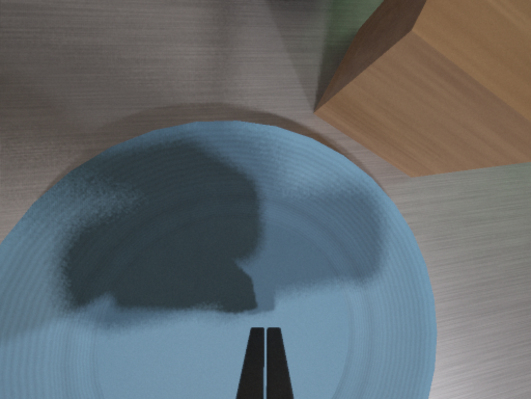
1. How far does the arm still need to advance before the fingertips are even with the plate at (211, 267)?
Approximately 22 millimeters.
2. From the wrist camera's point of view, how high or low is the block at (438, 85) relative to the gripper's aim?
It's 109 millimeters up.
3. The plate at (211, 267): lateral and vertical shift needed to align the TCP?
28 millimeters left and 22 millimeters up.
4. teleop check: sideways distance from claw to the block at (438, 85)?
60 millimeters right, approximately.
